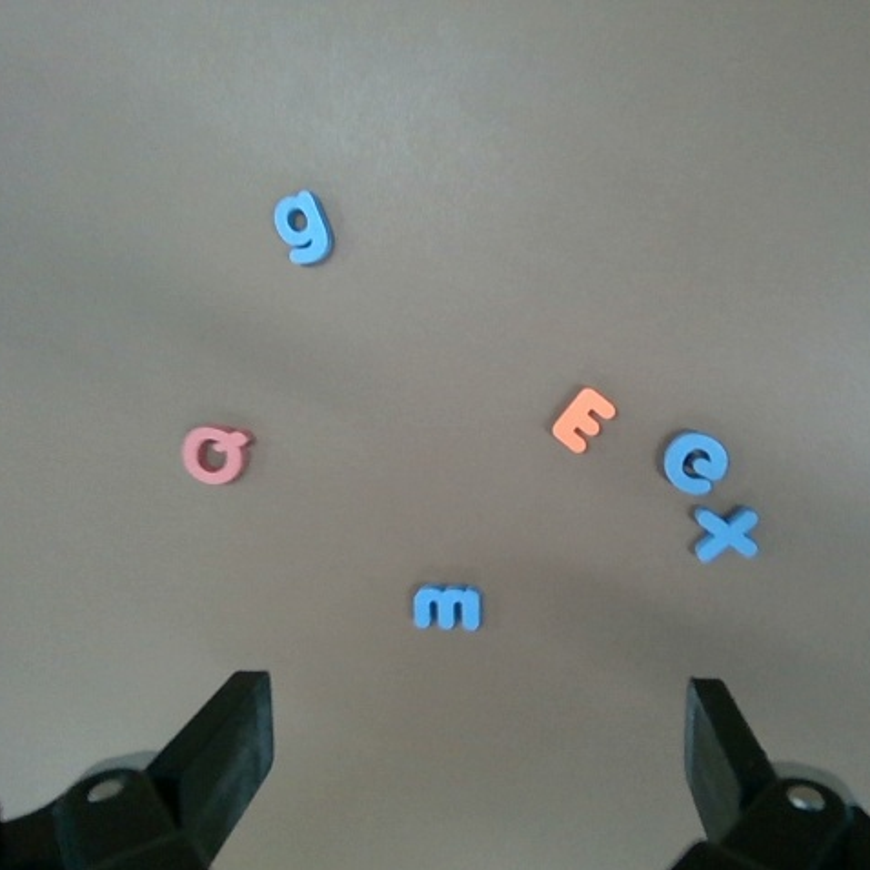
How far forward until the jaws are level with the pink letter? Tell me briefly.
Looks like 9.1in.

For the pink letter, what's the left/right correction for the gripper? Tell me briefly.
6.4in to the left, roughly.

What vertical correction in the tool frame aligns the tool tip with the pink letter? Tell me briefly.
1.5in up.

